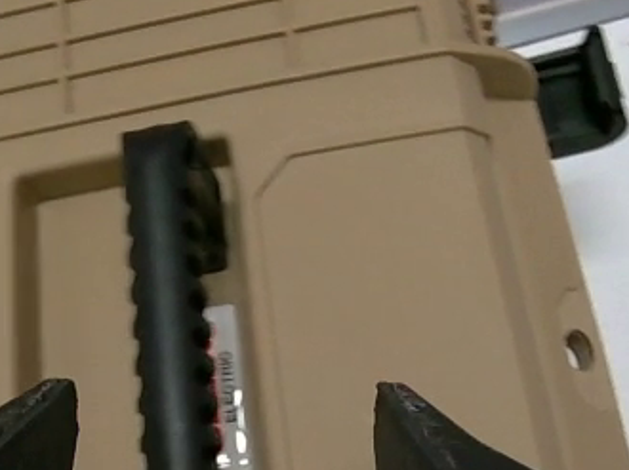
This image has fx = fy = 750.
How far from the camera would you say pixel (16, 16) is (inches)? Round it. 11 in
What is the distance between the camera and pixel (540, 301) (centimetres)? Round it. 25 cm
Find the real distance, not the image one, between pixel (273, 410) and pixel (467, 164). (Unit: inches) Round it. 4 in
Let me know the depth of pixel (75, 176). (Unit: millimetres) 266 mm
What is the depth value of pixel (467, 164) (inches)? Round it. 10 in
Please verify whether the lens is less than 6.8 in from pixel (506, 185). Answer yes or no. No
